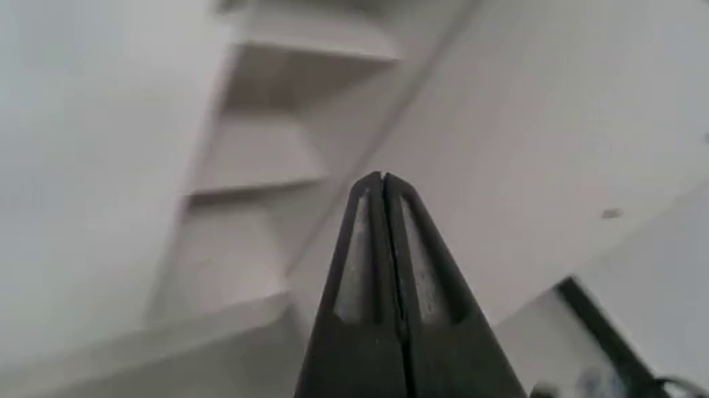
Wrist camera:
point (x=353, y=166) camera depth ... 66 cm
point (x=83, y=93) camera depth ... 31 cm
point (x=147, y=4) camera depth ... 30 cm
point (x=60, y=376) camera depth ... 53 cm
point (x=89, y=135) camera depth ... 33 cm
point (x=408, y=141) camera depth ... 59 cm
